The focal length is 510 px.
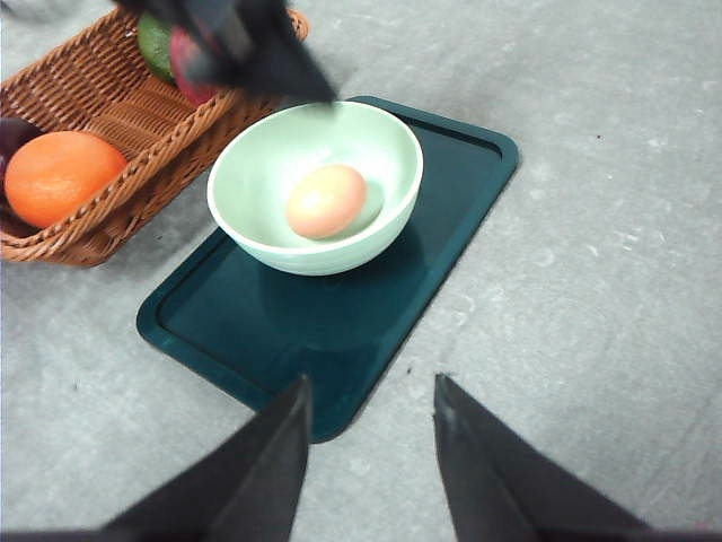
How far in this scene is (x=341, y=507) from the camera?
0.849 ft

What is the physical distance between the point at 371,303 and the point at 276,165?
121 mm

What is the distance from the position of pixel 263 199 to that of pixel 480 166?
0.528 ft

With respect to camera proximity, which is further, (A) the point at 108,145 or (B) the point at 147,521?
(A) the point at 108,145

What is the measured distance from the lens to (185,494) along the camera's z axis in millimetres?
75

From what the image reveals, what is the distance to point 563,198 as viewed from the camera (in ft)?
1.181

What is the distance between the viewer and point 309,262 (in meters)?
0.285

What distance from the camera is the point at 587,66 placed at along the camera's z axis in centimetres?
44.2

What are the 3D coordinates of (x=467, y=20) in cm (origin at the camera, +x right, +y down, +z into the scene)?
(9.5, -24.4, 50.4)

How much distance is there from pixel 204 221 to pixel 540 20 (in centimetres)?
36.6

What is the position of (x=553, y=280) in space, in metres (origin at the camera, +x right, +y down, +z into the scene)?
(0.115, 0.007, 0.321)

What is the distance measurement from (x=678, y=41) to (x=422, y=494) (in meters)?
0.440

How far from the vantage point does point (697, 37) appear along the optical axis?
0.448 meters

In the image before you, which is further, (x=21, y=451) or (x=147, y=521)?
(x=21, y=451)

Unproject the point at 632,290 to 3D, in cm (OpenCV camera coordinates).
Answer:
(15.9, 1.3, 31.1)

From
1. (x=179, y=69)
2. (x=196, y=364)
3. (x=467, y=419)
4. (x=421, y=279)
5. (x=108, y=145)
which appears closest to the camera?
(x=467, y=419)

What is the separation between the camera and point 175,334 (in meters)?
0.324

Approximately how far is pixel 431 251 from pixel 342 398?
4.55 inches

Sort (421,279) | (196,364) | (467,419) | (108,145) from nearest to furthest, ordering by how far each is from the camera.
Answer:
(467,419) → (196,364) → (421,279) → (108,145)

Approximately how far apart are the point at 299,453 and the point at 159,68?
43.1 centimetres

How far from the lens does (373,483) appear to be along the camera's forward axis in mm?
264

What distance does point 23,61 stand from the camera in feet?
1.821

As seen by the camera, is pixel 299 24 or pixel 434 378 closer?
pixel 434 378
